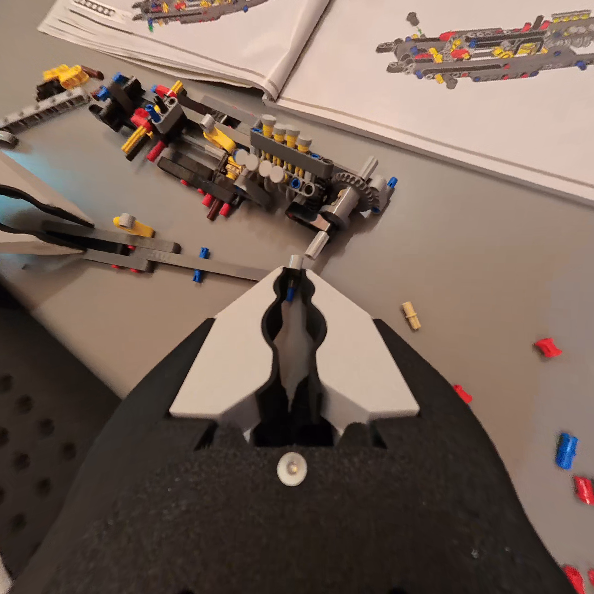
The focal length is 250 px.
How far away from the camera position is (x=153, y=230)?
0.598 feet

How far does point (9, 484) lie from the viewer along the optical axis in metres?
0.145

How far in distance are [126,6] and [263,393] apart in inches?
13.97

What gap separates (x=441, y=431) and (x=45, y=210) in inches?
9.59

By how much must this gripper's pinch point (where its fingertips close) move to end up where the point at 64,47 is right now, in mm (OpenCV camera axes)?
(-214, -215, 78)

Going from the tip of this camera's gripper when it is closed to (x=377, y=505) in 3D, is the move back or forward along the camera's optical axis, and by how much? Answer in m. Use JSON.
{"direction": "back", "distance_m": 0.108}

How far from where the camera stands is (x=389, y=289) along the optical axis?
14.9 centimetres

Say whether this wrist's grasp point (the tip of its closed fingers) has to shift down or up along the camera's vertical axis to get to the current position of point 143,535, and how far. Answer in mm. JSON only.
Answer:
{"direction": "down", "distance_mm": 55}

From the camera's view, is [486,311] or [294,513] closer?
[294,513]

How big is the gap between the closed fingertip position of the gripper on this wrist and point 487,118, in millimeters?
150

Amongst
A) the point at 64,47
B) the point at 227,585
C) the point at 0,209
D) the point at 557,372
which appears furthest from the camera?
the point at 64,47

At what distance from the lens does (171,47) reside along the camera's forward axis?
19.7 cm

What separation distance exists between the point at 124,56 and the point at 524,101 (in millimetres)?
301

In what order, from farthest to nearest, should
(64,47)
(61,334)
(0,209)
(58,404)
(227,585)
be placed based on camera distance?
(64,47) > (0,209) > (61,334) > (58,404) > (227,585)

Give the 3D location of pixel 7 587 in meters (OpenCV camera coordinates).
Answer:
(-0.176, 0.177, 0.151)

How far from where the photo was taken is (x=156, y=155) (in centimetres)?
18.3

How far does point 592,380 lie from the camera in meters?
0.125

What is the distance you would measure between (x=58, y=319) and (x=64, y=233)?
65 mm

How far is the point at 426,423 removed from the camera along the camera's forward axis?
0.061 metres

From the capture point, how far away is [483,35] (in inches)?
6.34

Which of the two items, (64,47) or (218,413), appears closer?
(218,413)

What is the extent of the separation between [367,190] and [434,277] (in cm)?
6.4

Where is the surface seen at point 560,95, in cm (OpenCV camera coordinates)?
(15.6, -11.9, 14.7)

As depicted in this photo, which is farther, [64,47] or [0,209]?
[64,47]

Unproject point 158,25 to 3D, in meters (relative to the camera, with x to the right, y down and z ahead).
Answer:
(-0.115, -0.225, 0.206)

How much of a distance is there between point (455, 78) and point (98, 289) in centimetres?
28.3

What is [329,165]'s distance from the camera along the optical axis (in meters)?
0.133
